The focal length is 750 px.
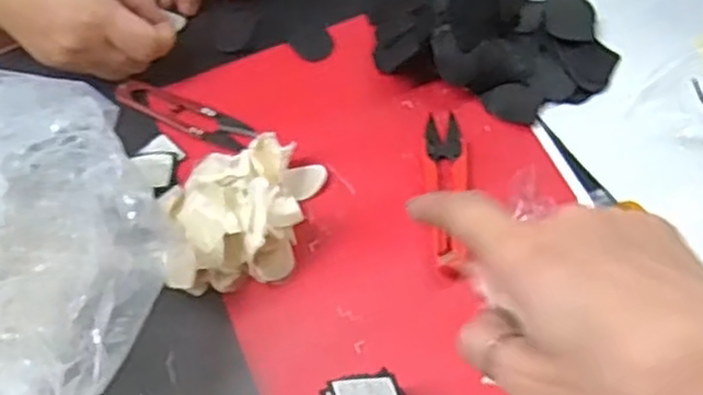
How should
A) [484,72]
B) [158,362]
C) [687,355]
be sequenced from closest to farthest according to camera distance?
[687,355] → [158,362] → [484,72]

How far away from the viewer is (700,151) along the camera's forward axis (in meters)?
0.47

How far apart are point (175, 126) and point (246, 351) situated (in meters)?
0.17

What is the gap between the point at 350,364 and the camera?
0.42 m

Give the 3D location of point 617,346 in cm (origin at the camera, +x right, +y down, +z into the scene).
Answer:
(8.5, 4.8, 23.2)

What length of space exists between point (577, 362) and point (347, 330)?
0.21m

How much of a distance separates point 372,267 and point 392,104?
12.0cm

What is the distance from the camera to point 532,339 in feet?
0.82

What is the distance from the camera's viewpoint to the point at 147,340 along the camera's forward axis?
43.7 centimetres

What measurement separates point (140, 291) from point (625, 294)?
23.0 centimetres

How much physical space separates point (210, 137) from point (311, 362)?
0.17 metres

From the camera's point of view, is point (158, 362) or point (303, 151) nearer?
point (158, 362)

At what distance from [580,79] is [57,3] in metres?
0.34

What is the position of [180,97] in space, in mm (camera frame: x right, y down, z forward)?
(-115, -67, 527)

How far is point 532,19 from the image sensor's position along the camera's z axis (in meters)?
0.52

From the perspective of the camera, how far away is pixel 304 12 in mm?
553

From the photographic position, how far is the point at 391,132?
1.625ft

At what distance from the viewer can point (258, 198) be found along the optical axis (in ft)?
1.38

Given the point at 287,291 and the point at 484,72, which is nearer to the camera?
the point at 287,291

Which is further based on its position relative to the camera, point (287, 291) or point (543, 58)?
point (543, 58)

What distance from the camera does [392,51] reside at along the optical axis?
50.8cm

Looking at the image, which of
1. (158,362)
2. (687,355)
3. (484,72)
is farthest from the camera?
(484,72)

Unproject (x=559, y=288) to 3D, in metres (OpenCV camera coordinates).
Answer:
(0.070, 0.030, 0.244)
